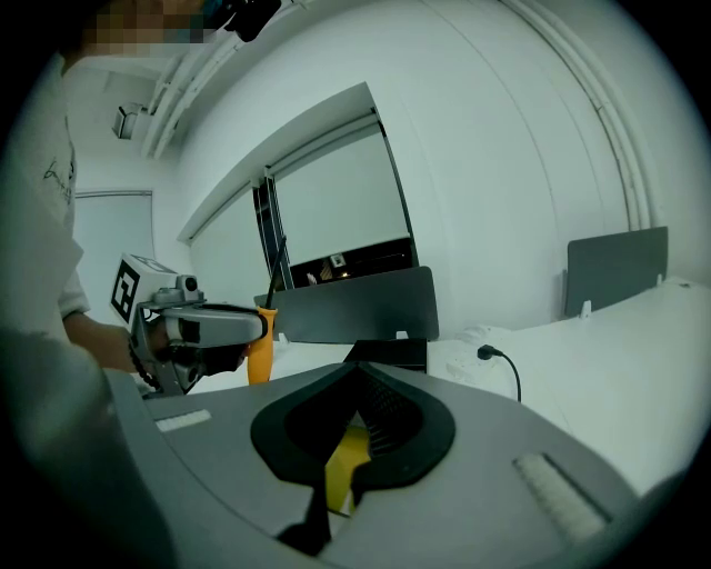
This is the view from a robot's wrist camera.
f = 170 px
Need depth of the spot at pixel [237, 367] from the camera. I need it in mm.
172
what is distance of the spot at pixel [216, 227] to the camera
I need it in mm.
1148
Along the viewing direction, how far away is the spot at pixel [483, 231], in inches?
17.5
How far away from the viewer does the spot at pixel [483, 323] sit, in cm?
49.1
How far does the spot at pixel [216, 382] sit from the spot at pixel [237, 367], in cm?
58.0
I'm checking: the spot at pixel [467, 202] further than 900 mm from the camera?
no
